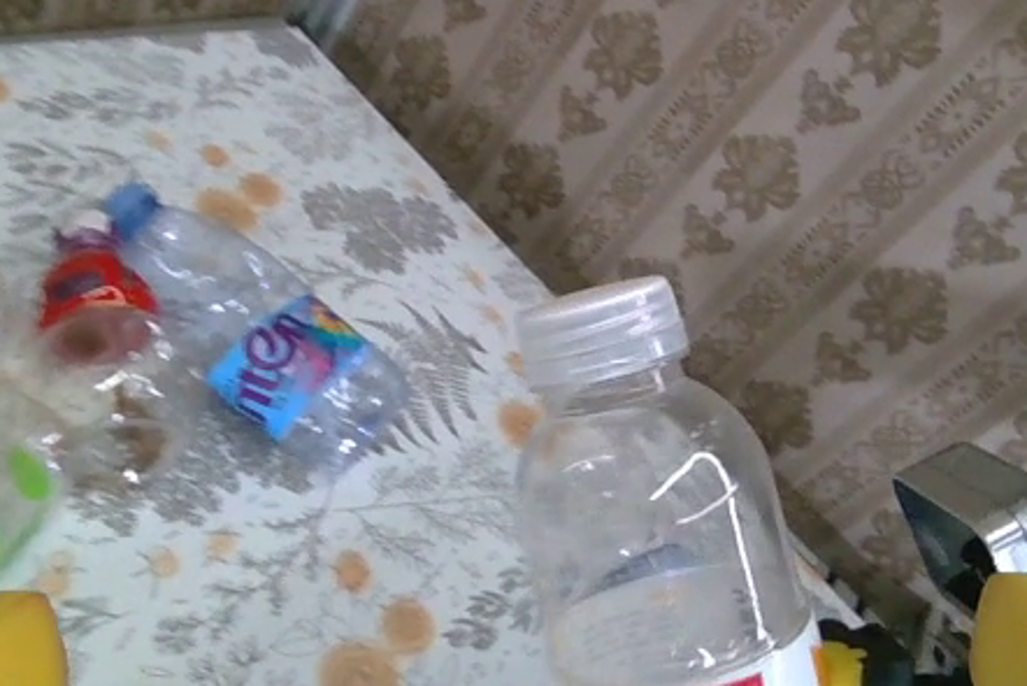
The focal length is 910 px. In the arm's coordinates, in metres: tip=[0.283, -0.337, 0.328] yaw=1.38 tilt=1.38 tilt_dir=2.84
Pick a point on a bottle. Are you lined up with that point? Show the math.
Bottle: at (684, 645)
Spot straight below the gripper: below the picture
Gap right in the picture: about 0.081 m
Gap up in the picture: about 0.054 m
Picture right, in the arm's axes = (cos(yaw), sin(yaw)) = (cos(1.38), sin(1.38)) = (0.190, 0.982)
Picture up, in the arm's axes = (-sin(yaw), cos(yaw)) = (-0.982, 0.190)
Move = gap right * picture right + gap up * picture up = 0.081 * (0.190, 0.982) + 0.054 * (-0.982, 0.190) = (-0.038, 0.090) m
New position = tip + move = (0.283, -0.337) + (-0.038, 0.090) = (0.245, -0.247) m
Distance to move = sqrt((-0.038)^2 + 0.090^2) = 0.098 m
Lined up (within 0.02 m)? 0.098 >= 0.02, so no
